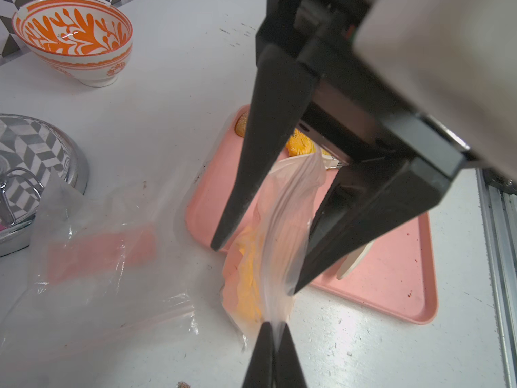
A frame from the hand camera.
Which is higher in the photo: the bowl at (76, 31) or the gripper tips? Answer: The bowl at (76, 31)
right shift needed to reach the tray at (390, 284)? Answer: Yep
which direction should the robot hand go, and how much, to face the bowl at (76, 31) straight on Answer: 9.8in left, then 5.4in up
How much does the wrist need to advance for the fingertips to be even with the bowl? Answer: 12.0in
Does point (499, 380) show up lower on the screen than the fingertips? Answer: Yep
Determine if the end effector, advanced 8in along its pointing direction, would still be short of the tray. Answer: Nope
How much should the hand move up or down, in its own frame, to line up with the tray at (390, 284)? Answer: 4.8in down
